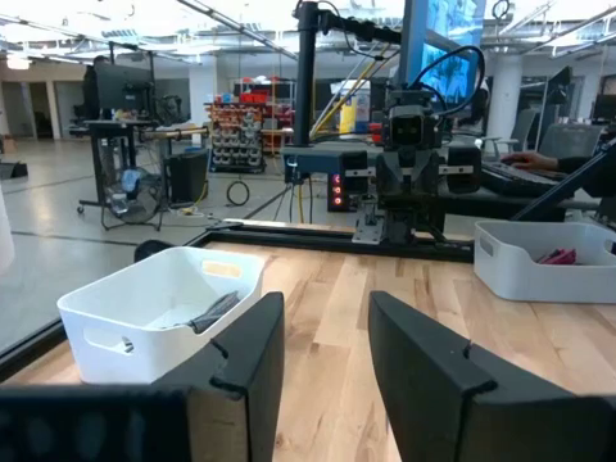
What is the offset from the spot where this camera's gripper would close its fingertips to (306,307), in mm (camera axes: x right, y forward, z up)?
(-8, 365, -67)

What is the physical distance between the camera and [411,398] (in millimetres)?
78

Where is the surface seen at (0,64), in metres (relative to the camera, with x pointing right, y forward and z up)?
(-3.273, 4.244, 1.771)

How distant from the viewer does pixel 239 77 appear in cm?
436.0

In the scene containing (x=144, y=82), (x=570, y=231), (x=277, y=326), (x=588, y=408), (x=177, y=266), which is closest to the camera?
(x=588, y=408)

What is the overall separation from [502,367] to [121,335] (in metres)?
0.348

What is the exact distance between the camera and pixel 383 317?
9.1cm

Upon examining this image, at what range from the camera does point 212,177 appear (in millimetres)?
4100

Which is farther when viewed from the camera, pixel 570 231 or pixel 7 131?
pixel 7 131

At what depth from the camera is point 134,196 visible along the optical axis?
130.93 inches

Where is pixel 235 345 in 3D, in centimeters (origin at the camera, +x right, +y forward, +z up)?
(-1.3, 7.3, -2.0)

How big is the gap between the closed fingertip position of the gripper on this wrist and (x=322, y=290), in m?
0.415

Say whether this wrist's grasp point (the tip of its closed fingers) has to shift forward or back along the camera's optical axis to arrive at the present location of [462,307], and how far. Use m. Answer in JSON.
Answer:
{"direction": "forward", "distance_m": 0.389}

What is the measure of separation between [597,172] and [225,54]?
4.197 meters

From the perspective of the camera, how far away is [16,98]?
171.64 inches

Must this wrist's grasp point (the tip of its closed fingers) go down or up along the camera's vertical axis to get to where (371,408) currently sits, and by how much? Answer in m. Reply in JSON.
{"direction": "down", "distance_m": 0.116}

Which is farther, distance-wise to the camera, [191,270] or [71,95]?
[71,95]

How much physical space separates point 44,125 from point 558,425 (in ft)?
18.017

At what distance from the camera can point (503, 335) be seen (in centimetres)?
44.9

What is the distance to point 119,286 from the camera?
0.442m

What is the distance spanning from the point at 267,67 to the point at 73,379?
14.328 feet

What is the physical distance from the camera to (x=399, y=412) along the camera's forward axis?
84 mm

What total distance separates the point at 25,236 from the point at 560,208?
322.3cm

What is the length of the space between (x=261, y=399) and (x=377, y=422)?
269 mm

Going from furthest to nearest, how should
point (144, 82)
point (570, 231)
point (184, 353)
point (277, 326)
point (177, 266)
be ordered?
1. point (144, 82)
2. point (570, 231)
3. point (177, 266)
4. point (184, 353)
5. point (277, 326)

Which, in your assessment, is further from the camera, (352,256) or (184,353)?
(352,256)

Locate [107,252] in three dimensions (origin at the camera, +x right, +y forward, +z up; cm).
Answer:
(-125.3, 252.4, -13.2)
